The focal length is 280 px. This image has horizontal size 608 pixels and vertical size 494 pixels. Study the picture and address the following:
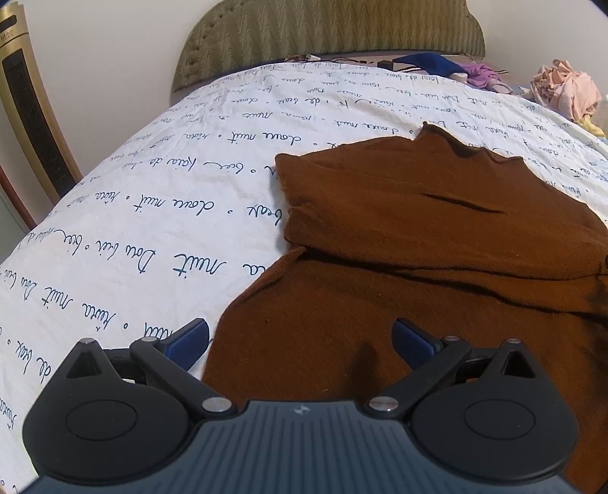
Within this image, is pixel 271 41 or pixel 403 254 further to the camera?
pixel 271 41

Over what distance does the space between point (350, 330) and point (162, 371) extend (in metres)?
0.13

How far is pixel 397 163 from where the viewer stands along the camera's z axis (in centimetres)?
30.3

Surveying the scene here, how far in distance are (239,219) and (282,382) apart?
15.5 centimetres

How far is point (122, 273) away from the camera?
21.8cm

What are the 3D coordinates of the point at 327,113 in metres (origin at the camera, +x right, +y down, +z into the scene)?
(0.041, -0.211, 0.396)

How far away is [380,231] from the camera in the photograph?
8.64 inches

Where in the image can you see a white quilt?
(144,212)

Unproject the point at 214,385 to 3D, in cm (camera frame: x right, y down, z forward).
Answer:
(-5.0, 7.8, 14.9)

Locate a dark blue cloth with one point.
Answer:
(425, 63)

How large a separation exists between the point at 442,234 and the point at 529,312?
105 millimetres

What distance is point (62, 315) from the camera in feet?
0.61

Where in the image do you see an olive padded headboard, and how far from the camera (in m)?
(326, 34), 0.925 m

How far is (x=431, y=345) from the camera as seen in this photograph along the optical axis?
9.6 cm

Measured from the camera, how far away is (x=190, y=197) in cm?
28.0

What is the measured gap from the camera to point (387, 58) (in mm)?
1046

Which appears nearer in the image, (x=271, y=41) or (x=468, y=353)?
(x=468, y=353)

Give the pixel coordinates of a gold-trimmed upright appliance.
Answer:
[27, 113]

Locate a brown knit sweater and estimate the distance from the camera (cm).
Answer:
(418, 236), 22.3 cm

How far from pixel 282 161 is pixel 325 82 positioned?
0.34 meters

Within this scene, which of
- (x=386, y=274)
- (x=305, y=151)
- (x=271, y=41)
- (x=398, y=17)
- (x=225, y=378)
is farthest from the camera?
(x=398, y=17)

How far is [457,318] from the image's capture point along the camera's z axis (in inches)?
6.94

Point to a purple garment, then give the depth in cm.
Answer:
(483, 74), 77.6 cm
